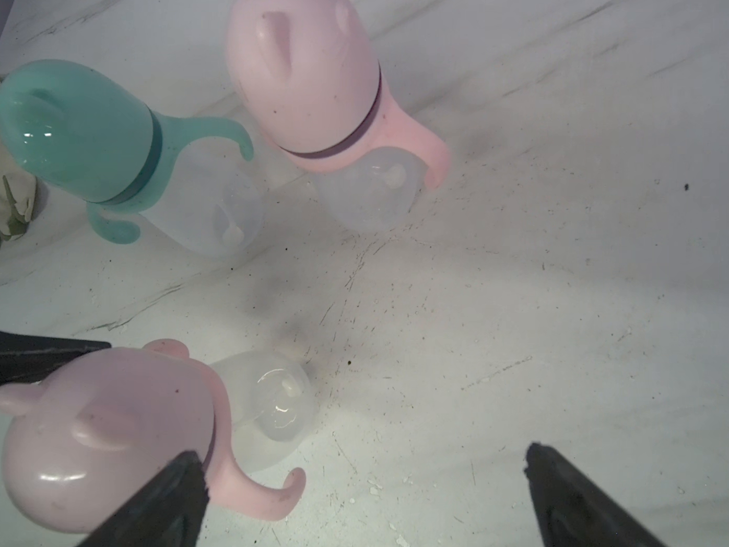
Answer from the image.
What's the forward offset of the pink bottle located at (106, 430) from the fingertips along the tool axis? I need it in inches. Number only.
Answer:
1.0
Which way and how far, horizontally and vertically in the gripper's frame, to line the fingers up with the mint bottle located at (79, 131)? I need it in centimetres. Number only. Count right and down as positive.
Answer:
-14.8, -6.6
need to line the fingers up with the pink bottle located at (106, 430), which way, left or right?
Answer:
left
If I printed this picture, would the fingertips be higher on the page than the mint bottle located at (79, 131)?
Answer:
no
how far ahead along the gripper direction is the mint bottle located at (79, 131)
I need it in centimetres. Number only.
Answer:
12.9
